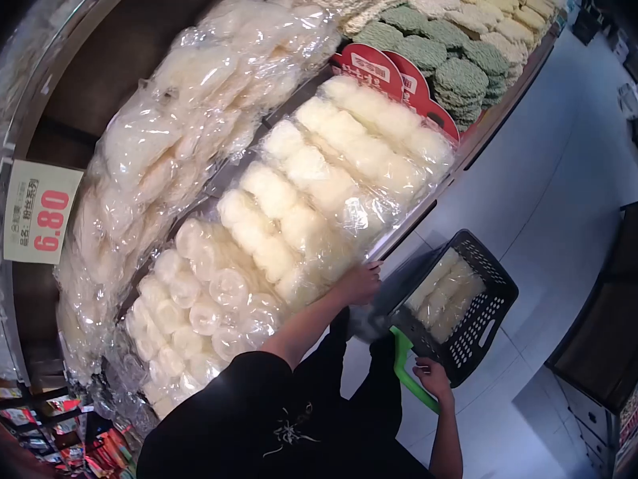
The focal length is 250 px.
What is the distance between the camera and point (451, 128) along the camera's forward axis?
44.9 cm

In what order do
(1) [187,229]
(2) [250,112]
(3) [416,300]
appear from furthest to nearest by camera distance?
(3) [416,300] → (1) [187,229] → (2) [250,112]

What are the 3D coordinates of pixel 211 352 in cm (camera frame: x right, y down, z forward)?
(-26.2, 27.3, 50.8)

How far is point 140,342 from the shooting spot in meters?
0.557

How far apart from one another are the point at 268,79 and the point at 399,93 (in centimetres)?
30.2

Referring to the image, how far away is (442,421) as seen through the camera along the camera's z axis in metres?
0.384

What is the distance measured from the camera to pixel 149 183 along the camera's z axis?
16.75 inches

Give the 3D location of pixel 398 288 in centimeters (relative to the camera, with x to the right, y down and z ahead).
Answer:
(44.4, 27.3, 130.8)

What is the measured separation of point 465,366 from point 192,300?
0.912m

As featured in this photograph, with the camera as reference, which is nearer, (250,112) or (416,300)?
(250,112)

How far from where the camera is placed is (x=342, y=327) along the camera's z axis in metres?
1.345

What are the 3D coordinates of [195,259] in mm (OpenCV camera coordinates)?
(-293, 45, 529)

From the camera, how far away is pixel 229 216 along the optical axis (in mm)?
627

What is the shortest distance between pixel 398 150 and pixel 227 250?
18.76 inches

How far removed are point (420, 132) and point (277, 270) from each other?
0.472 meters

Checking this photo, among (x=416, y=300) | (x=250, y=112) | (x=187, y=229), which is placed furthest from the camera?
(x=416, y=300)

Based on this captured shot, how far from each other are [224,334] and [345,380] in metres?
0.491

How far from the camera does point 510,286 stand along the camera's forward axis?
2.472 feet

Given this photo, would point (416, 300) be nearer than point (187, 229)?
No

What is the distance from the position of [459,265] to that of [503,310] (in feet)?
1.103

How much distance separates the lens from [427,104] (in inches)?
17.83

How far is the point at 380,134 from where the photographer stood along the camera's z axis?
1.678 ft

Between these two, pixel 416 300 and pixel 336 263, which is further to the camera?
pixel 416 300
